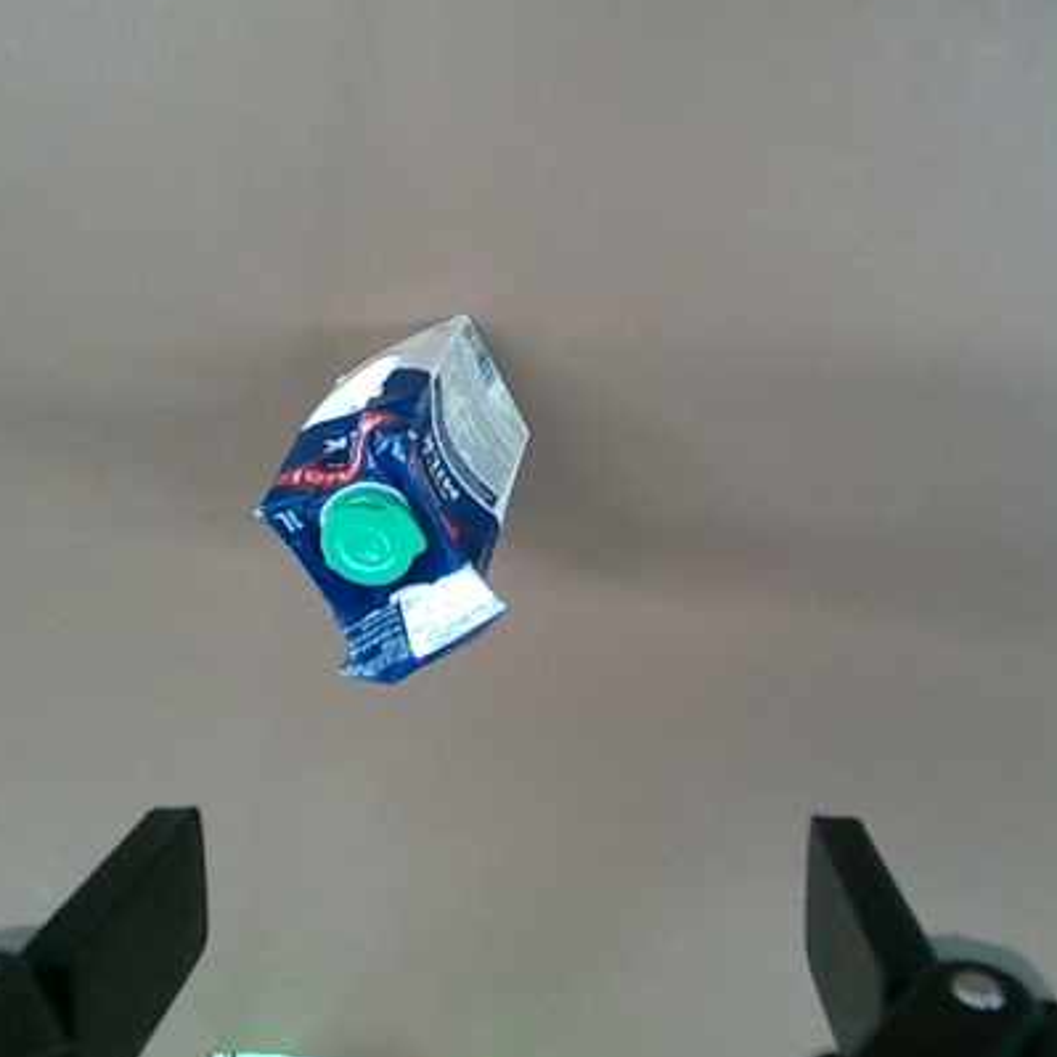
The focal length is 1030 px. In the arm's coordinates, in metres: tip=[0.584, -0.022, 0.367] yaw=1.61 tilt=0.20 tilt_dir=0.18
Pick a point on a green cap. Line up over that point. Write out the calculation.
Green cap: pixel (374, 541)
Going straight down, the gripper lands at: (531, 363)
Error right in the picture ~ -0.052 m
Error up in the picture ~ -0.022 m
Picture right, in the arm's axes = (cos(yaw), sin(yaw)) = (cos(1.61), sin(1.61)) = (-0.039, 0.999)
Picture up, in the arm's axes = (-sin(yaw), cos(yaw)) = (-0.999, -0.039)
Move = error right * picture right + error up * picture up = -0.052 * (-0.039, 0.999) + (-0.022) * (-0.999, -0.039) = (0.024, -0.051) m
Target = tip + move = (0.584, -0.022) + (0.024, -0.051) = (0.608, -0.073) m
Length of the move = sqrt(0.024**2 + (-0.051)**2) = 0.056 m
Lined up before moving (within 0.02 m)? 0.056 >= 0.02, so no
